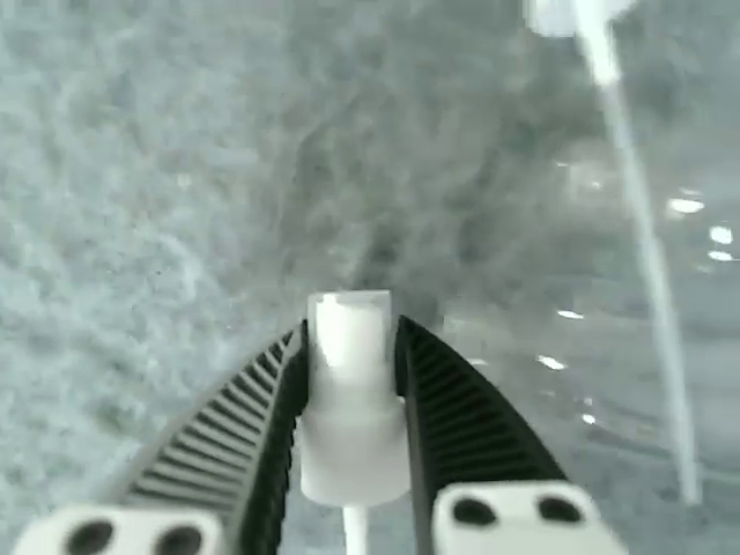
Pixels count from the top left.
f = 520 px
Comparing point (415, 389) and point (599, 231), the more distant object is point (599, 231).
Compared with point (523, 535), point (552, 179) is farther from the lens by 61 mm.
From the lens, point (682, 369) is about 142 mm away.
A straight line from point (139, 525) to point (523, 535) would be 52 mm long.
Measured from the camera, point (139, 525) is 71 mm away.
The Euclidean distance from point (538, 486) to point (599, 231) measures 78 mm.
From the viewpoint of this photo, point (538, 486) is 79 mm away.
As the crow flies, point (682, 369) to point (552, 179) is 64 mm.
